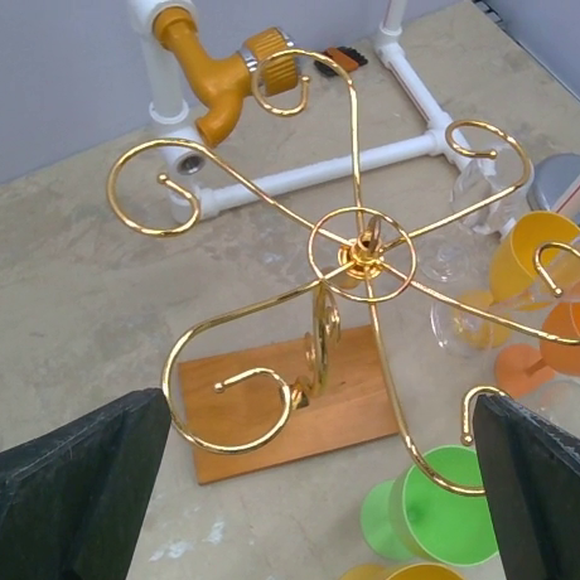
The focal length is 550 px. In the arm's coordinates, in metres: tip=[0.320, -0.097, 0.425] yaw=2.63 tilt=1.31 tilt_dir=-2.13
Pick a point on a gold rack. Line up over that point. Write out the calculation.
Gold rack: at (362, 264)
Going straight down, the gripper lands at: (260, 524)
Error right in the image ≈ 0.032 m
Error up in the image ≈ 0.100 m
Image right, in the arm's axes = (cos(yaw), sin(yaw)) = (cos(2.63), sin(2.63)) = (-0.872, 0.490)
Image up, in the arm's axes = (-sin(yaw), cos(yaw)) = (-0.490, -0.872)
Move = error right * image right + error up * image up = 0.032 * (-0.872, 0.490) + 0.100 * (-0.490, -0.872) = (-0.077, -0.072) m
Target = tip + move = (0.320, -0.097) + (-0.077, -0.072) = (0.243, -0.169) m
Length of the move = sqrt((-0.077)^2 + (-0.072)^2) = 0.105 m
Lined up already (within 0.02 m)? 0.105 >= 0.02, so no
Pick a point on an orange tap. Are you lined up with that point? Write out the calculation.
Orange tap: at (221, 76)
Going straight down, the gripper lands at: (260, 524)
Error right in the image ≈ -0.053 m
Error up in the image ≈ 0.234 m
Image right, in the arm's axes = (cos(yaw), sin(yaw)) = (cos(2.63), sin(2.63)) = (-0.872, 0.490)
Image up, in the arm's axes = (-sin(yaw), cos(yaw)) = (-0.490, -0.872)
Move = error right * image right + error up * image up = -0.053 * (-0.872, 0.490) + 0.234 * (-0.490, -0.872) = (-0.068, -0.230) m
Target = tip + move = (0.320, -0.097) + (-0.068, -0.230) = (0.252, -0.327) m
Length of the move = sqrt((-0.068)^2 + (-0.230)^2) = 0.240 m
Lined up (within 0.02 m)? 0.240 >= 0.02, so no
